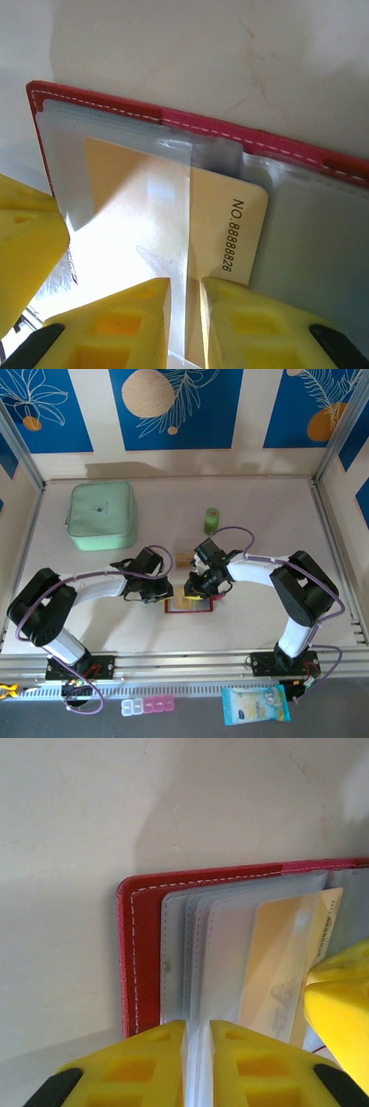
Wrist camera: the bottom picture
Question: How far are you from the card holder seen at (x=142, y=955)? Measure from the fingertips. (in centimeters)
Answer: Approximately 3.2 cm.

